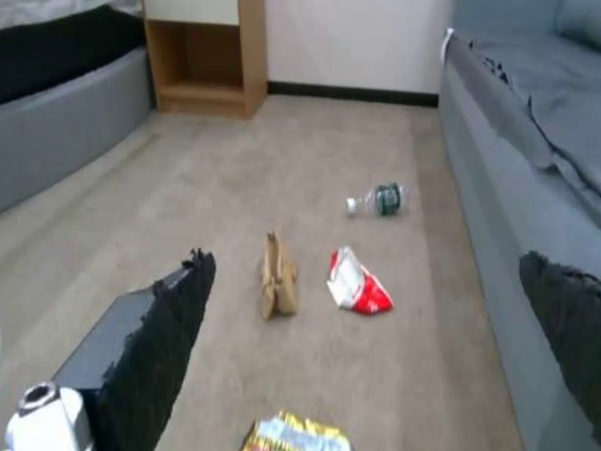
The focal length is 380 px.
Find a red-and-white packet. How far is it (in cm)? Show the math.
Position in the image: (357, 290)
Endpoints: (331, 261), (376, 313)
Apparent size = sqrt((376 - 331)**2 + (313 - 261)**2) = 69 px
True size ~ 14.5 cm
Depth = focal length * true size / apparent size = 380 * 14.5 / 69 = 79.9 cm
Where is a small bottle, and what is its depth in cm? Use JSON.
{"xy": [386, 199], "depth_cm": 103.4}
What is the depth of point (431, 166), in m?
1.319
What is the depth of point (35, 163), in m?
1.049
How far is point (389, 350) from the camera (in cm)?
71.4
